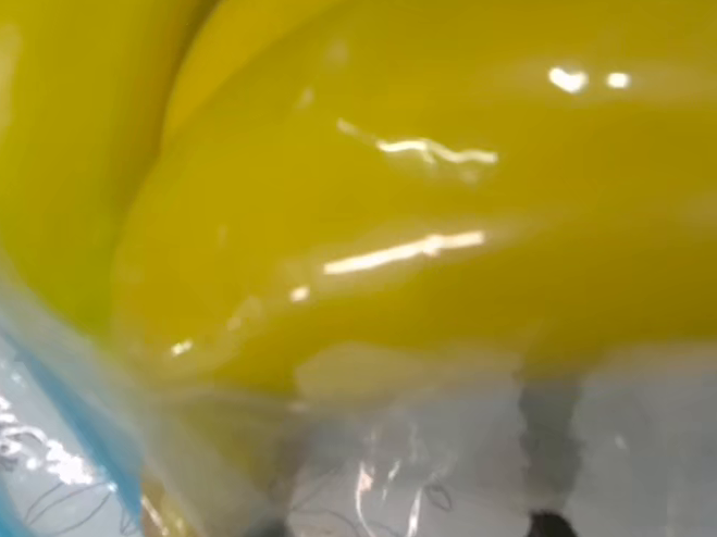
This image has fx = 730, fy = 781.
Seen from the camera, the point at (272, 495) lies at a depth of 4.7 inches.
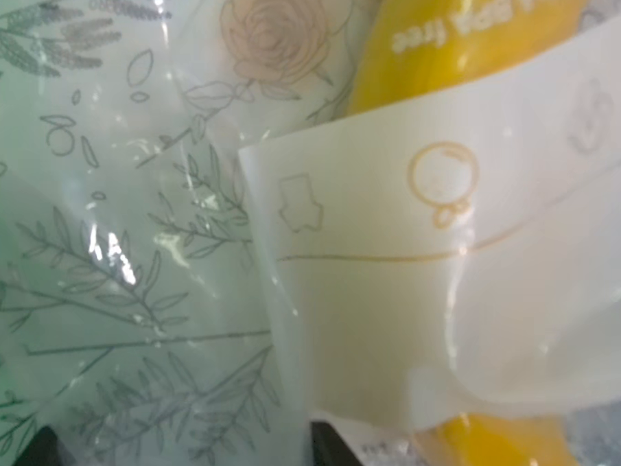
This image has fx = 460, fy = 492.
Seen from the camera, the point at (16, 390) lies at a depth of 3.4 inches.
